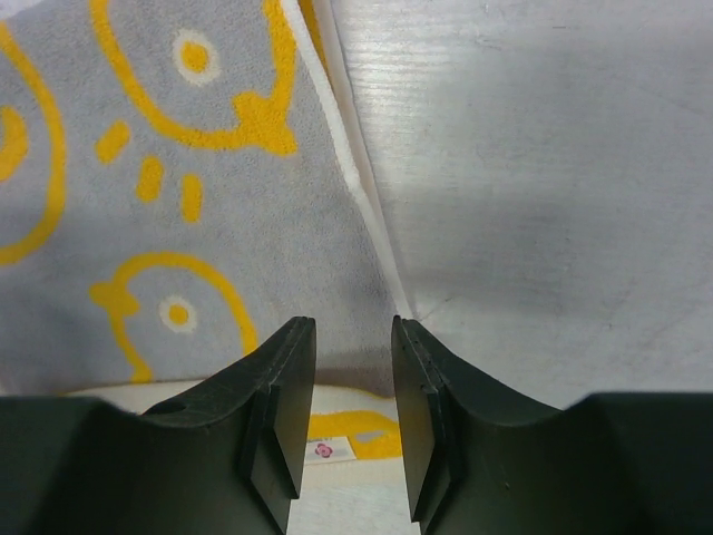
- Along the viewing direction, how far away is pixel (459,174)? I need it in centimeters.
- ~16.2 centimeters
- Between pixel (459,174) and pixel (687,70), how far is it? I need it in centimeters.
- ~7.6 centimeters
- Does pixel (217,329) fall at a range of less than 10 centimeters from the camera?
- no
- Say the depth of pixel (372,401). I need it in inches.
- ~8.1 inches
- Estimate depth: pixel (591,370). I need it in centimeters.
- ~17.8 centimeters
